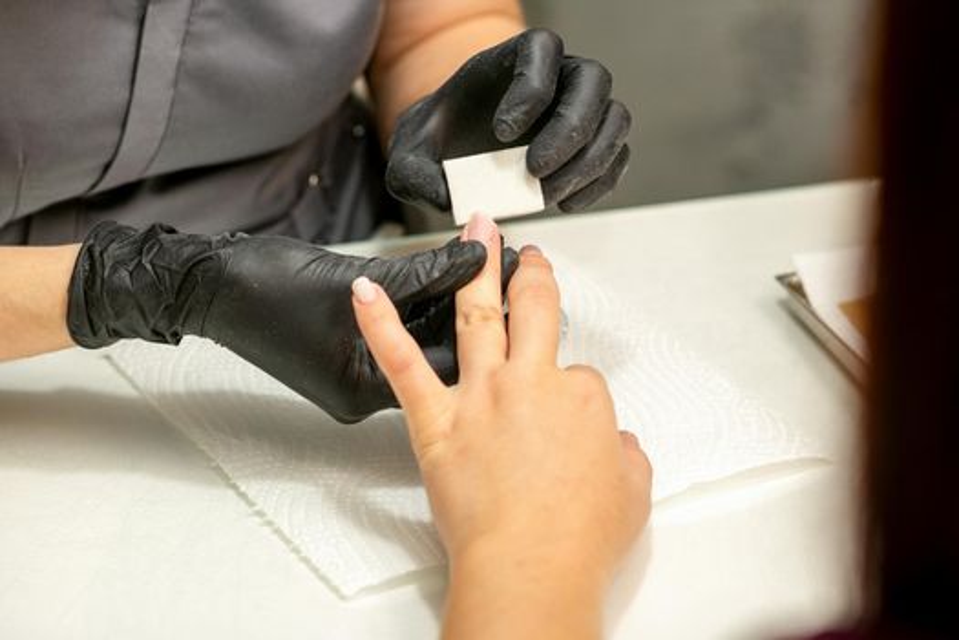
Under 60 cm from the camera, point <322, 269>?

no

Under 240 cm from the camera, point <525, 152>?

yes

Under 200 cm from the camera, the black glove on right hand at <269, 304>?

yes

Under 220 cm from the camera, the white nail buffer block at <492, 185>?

yes

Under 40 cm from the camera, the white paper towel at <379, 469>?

no

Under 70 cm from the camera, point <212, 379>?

no

